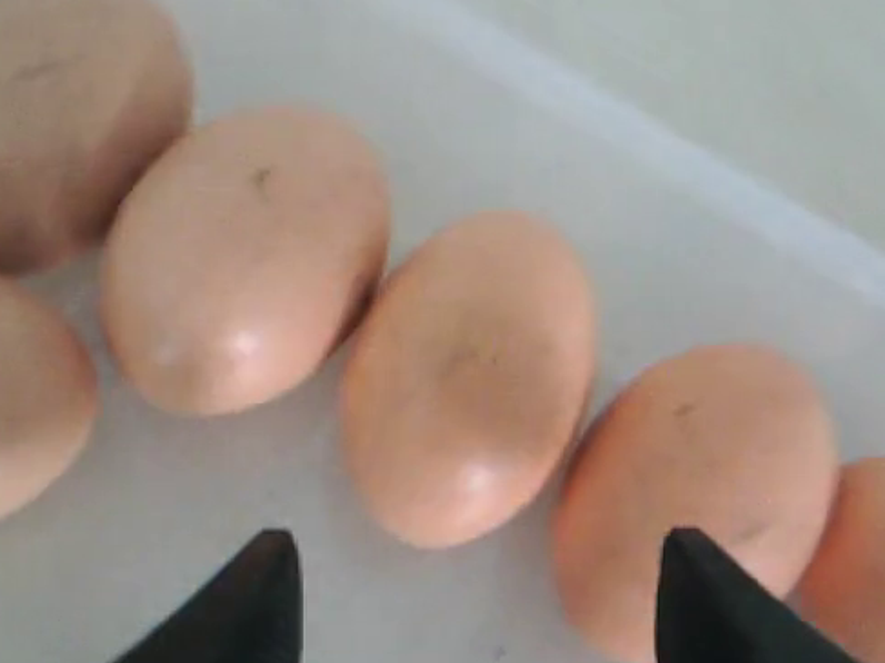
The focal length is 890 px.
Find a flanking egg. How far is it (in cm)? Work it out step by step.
Position in the image: (242, 255)
Opposite edges: (132, 380), (356, 131)
Span in the image = √((356 − 132)² + (380 − 131)²) = 335 px
Real span ≈ 5.4 cm
Depth = focal length × real span ÷ span in the image = 890 × 5.4 ÷ 335 = 14.3 cm
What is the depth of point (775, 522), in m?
0.139
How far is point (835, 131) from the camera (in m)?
0.230
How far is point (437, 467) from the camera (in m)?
0.138
